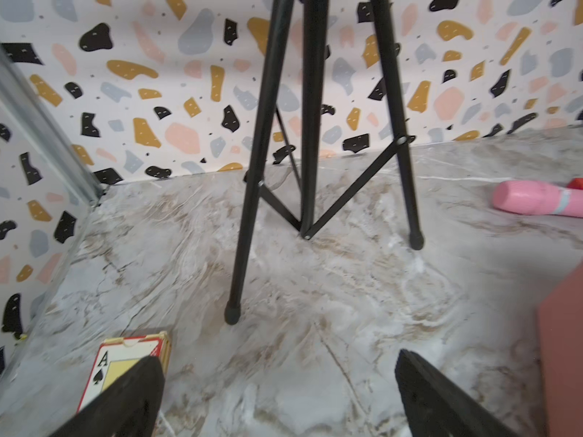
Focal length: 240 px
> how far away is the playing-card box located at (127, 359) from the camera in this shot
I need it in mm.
~222 mm.
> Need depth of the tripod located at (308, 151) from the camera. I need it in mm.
~235 mm.
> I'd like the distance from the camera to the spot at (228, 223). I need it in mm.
~361 mm.
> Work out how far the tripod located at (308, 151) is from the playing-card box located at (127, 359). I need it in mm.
~252 mm.
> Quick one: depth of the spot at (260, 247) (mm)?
~328 mm.
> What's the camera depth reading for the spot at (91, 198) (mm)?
~415 mm.
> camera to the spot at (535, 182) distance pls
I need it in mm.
~334 mm.
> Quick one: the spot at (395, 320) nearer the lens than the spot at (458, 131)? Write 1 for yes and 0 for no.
1
